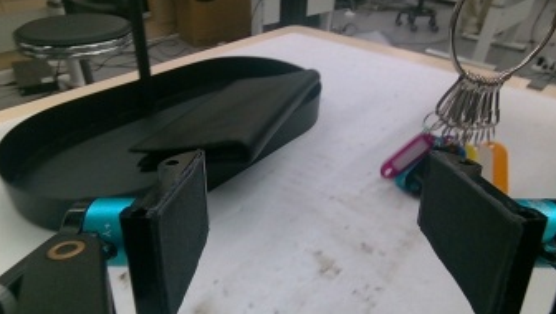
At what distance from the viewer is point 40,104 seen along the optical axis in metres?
0.414

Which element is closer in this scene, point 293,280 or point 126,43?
point 293,280

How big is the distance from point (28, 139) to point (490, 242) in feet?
1.045

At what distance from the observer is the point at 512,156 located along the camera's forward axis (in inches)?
12.88

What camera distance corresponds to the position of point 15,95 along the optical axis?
5.852 feet

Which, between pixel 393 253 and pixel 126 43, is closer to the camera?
pixel 393 253

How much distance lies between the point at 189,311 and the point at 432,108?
34.4 centimetres

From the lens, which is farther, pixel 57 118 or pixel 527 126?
pixel 527 126

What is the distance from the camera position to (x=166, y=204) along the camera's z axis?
0.235 ft

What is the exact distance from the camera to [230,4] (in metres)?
2.525

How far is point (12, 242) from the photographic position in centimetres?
21.7

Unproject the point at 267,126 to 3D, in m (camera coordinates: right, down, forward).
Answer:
(-0.007, -0.021, 0.248)

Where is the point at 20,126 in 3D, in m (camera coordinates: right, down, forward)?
(-0.195, -0.023, 0.272)

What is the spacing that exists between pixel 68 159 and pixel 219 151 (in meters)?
0.148

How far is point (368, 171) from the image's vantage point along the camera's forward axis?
29.6 cm

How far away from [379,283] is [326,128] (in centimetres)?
18.6

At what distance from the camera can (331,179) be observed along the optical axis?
0.931 ft

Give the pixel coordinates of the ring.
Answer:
[503,23]
